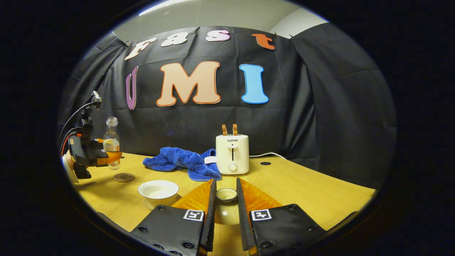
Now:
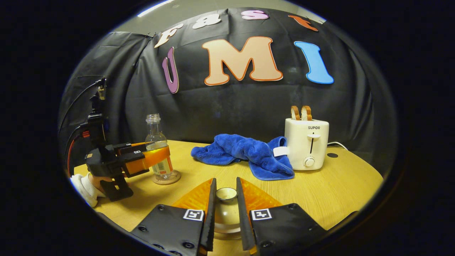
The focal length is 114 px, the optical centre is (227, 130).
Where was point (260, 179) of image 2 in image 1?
[194, 180]
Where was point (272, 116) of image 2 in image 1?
[209, 133]
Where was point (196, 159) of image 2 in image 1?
[147, 167]
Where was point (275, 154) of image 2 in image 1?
[205, 162]
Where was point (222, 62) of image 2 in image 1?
[173, 85]
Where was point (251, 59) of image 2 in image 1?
[196, 84]
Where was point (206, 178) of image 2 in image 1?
[153, 180]
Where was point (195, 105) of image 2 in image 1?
[147, 122]
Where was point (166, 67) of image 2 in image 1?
[128, 83]
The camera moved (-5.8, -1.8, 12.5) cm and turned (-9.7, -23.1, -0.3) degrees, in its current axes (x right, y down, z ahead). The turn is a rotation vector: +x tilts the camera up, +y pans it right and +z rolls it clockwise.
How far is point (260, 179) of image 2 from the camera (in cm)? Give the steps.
Match in image 1: (194, 180)
Lens distortion: too large to triangulate
Depth by eye ≈ 28.5 cm
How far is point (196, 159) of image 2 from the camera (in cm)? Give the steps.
Match in image 1: (147, 167)
Lens distortion: too large to triangulate
Depth by eye ≈ 44.7 cm
